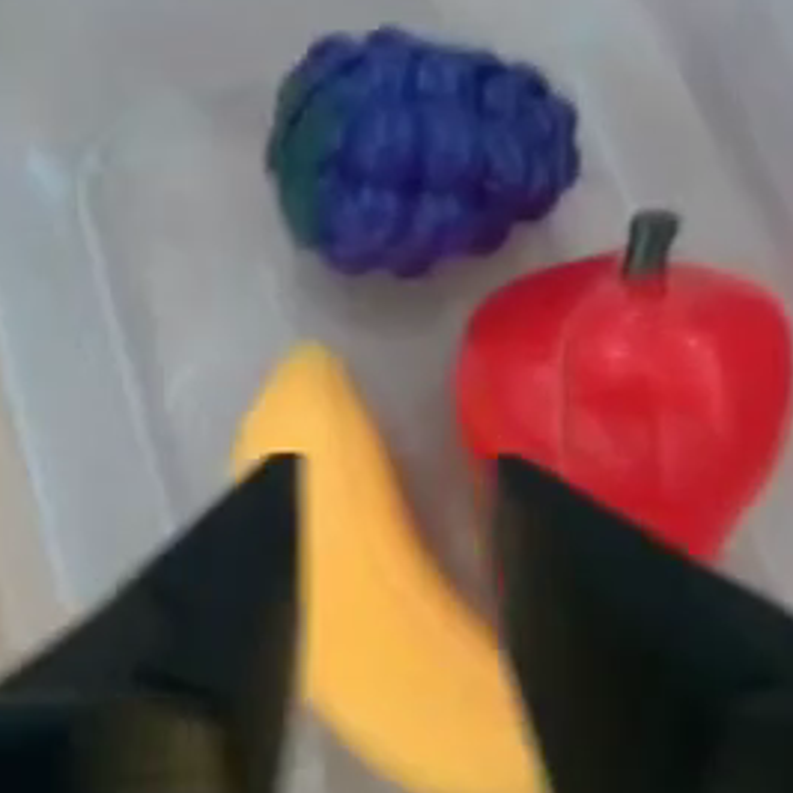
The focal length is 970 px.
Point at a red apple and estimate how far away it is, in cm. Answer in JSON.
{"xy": [630, 389], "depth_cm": 15.2}
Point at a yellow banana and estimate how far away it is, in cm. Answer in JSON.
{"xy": [380, 627], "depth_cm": 16.6}
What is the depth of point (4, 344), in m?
0.217
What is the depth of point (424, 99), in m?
0.173
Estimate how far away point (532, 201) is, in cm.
17.9
